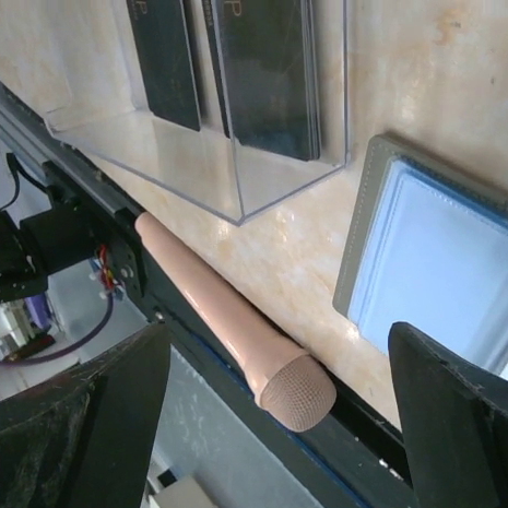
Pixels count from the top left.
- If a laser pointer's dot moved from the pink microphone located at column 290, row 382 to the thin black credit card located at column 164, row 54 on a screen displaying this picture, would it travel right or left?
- Left
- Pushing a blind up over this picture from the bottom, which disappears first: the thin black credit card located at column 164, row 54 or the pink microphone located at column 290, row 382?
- The pink microphone
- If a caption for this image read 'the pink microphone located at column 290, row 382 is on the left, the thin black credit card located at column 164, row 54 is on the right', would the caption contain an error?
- Yes
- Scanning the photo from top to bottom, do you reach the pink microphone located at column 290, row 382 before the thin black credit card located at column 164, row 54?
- No
